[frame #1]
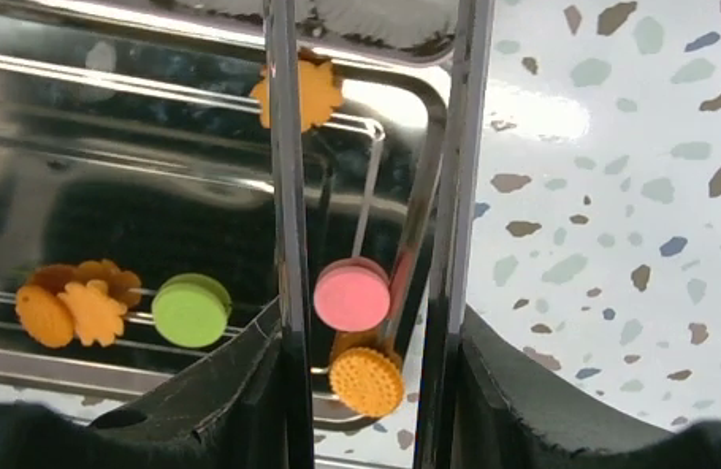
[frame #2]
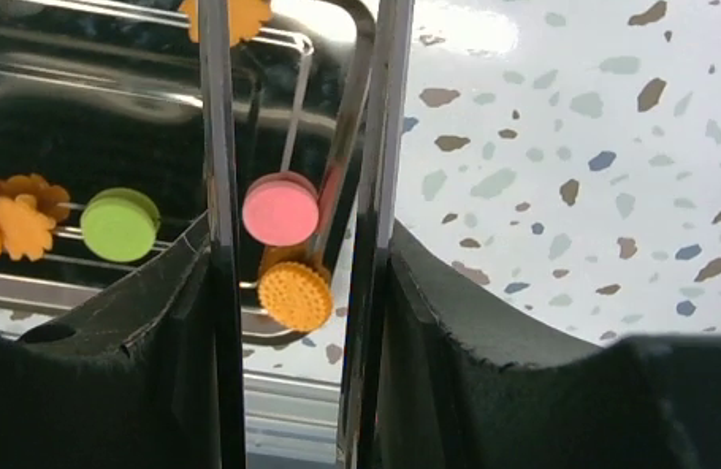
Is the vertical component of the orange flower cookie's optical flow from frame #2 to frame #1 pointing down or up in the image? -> down
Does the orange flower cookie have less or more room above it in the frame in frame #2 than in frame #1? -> less
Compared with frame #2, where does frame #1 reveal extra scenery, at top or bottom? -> top
